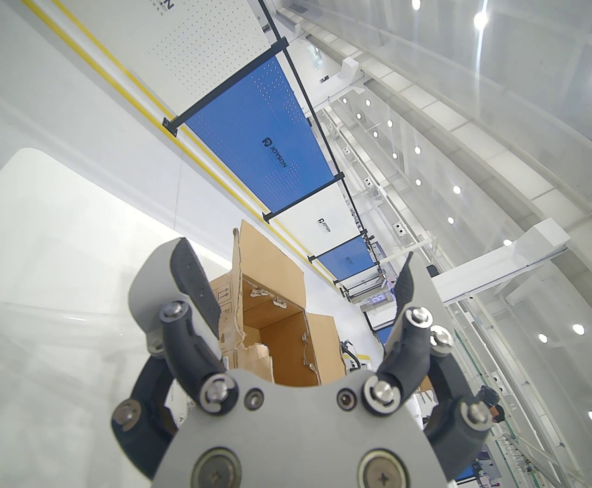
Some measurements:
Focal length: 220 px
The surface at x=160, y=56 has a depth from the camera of 1.55m.
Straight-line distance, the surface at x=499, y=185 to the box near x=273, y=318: 7.95m.
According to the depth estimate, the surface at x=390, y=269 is 6.34m from the camera.
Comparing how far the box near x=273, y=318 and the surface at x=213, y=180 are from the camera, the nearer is the box near x=273, y=318.
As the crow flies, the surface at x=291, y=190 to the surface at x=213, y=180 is 0.95m.
